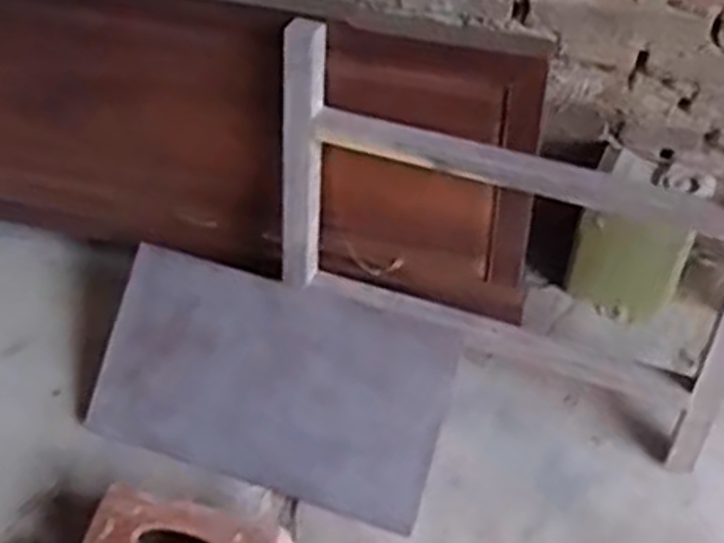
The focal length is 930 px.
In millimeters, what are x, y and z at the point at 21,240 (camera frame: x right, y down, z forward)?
(-612, -57, 1690)

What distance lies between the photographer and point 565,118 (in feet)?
4.49

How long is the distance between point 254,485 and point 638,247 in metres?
0.67

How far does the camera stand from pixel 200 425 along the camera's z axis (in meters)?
1.44

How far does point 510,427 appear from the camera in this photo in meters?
1.42

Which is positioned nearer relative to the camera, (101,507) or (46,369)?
(101,507)

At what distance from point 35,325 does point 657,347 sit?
103.8 cm

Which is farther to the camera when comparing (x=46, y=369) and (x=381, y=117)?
(x=46, y=369)

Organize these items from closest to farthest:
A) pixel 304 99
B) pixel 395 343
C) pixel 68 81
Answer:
1. pixel 304 99
2. pixel 395 343
3. pixel 68 81

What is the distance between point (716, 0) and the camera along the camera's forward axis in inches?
44.12

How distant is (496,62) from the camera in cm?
115.7

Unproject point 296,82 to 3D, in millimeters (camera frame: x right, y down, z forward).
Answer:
(-85, -247, 1213)

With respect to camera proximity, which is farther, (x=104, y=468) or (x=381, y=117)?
(x=104, y=468)

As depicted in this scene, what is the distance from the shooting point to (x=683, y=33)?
1.18 metres

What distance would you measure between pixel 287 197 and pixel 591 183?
421 millimetres

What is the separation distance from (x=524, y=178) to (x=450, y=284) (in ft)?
0.89

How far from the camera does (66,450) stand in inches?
58.73

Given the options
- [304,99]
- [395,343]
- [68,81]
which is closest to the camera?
[304,99]

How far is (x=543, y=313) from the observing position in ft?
4.94

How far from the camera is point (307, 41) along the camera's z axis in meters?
1.18

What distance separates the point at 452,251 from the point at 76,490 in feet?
2.20

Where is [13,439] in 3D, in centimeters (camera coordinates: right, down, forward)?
(-55.1, 26.6, 149.5)

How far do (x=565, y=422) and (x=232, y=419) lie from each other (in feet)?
1.66
